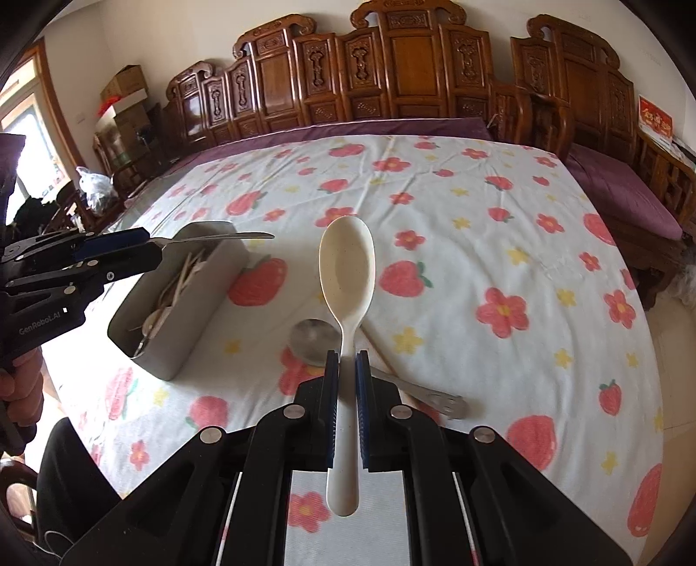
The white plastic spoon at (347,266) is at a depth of 0.147 m.
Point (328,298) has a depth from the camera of 0.144 m.
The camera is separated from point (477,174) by 0.385 m.
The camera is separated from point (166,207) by 0.572 m.
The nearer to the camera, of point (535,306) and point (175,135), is point (535,306).
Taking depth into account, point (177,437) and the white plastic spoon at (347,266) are 0.233 m apart.
